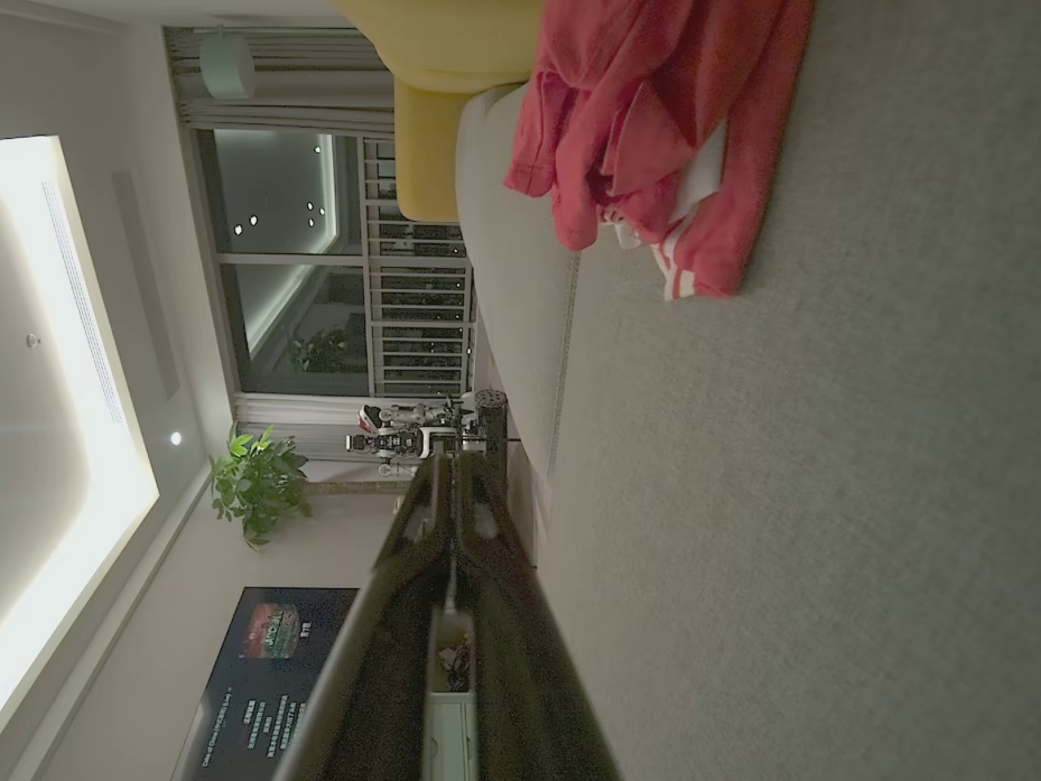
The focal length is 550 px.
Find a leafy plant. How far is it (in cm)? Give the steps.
Position in the image: (258, 476)
Endpoints: (217, 511), (301, 455)
Apparent span = √((301 − 217)² + (511 − 455)²) = 101 px
Actual span ≈ 68.4 cm
Depth = focal length × actual span ÷ apparent span = 550 × 68.4 ÷ 101 = 372.5 cm
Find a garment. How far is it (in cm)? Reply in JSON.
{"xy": [656, 39], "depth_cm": 17.2}
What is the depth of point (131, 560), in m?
3.352
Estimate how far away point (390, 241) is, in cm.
412.6
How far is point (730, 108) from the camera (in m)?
0.172
